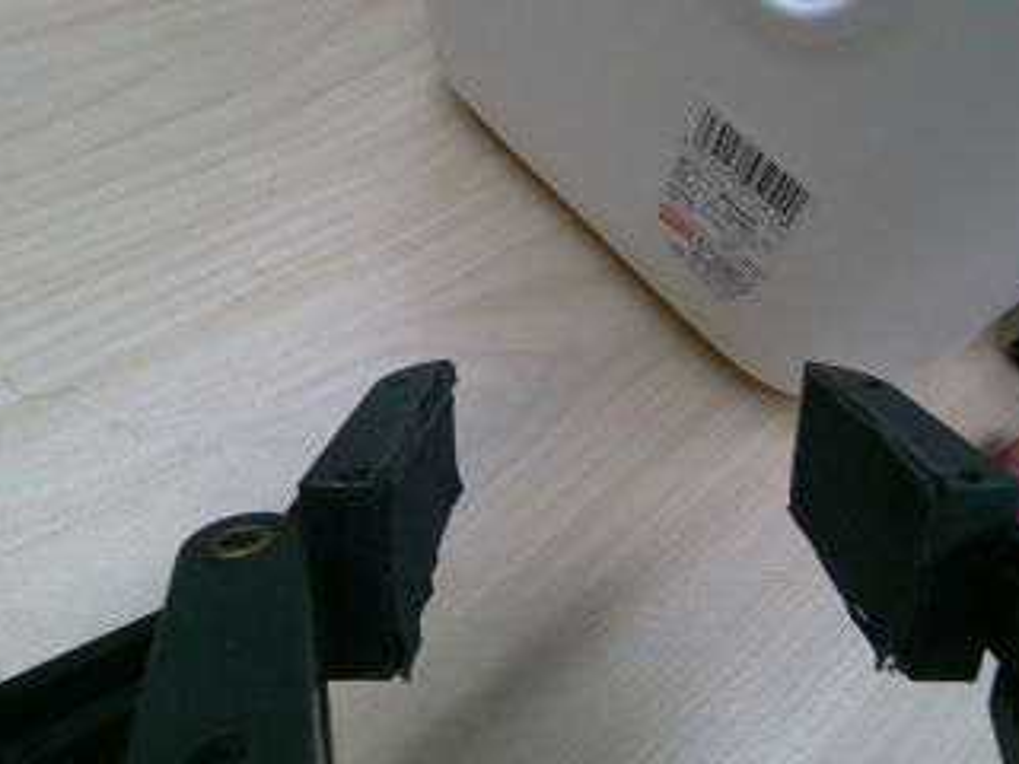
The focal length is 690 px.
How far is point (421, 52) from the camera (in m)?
0.214
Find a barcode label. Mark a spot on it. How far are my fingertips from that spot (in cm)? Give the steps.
Where the fingertips would meet: pixel (628, 428), depth ~ 11.4 cm
Barcode label: pixel (721, 144), depth ~ 12.4 cm
Ahead = object depth - fingertip depth = 12.4 - 11.4 = 1.0 cm
Right of the fingertips ~ 1.8 cm
Down from the fingertips ~ -5.0 cm
Distance = sqrt(ahead**2 + right**2 + down**2) = sqrt(1.0**2 + 1.8**2 + (-5.0)**2) = 5.4 cm
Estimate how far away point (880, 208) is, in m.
0.110
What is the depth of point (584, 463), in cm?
15.5
